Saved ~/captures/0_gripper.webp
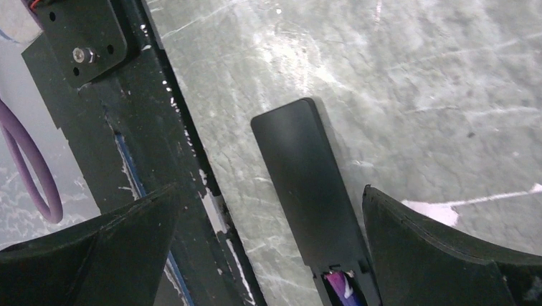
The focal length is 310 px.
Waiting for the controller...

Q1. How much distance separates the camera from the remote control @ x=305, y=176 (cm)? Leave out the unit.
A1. 17.1

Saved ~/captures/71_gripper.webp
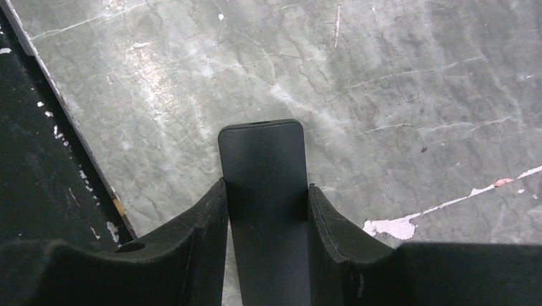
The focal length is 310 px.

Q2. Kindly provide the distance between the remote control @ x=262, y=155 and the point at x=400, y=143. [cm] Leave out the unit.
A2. 6.9

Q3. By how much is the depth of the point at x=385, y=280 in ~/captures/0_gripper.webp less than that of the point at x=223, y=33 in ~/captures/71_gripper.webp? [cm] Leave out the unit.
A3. 2.5

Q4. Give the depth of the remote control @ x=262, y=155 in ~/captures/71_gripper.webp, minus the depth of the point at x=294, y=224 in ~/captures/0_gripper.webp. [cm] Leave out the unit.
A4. -4.3

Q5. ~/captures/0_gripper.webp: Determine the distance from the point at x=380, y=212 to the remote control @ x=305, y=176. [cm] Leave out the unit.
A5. 5.9

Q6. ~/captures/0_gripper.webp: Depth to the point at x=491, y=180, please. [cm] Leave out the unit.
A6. 14.3

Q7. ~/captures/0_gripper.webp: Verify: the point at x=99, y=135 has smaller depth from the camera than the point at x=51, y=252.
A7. No

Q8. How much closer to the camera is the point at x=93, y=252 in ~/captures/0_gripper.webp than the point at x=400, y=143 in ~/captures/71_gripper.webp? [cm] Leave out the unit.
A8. 6.7

